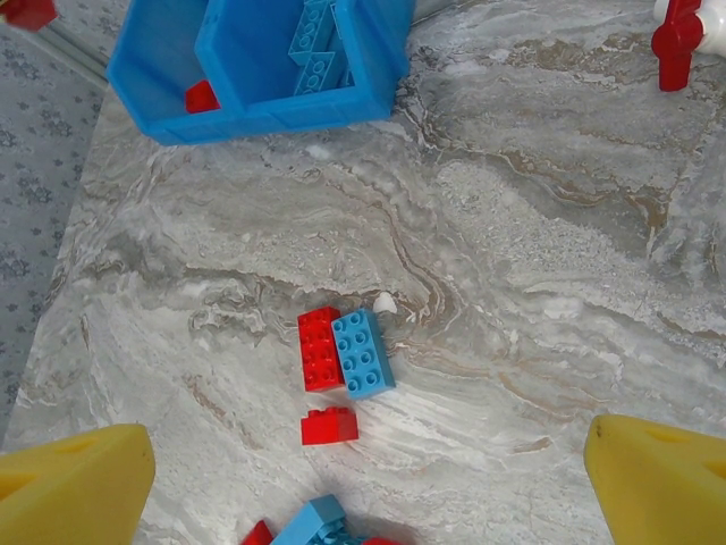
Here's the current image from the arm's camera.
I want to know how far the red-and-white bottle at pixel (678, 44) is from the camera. 27.3 centimetres
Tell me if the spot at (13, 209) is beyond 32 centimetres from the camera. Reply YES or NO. YES
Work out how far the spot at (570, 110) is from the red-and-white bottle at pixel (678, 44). 7.5 centimetres
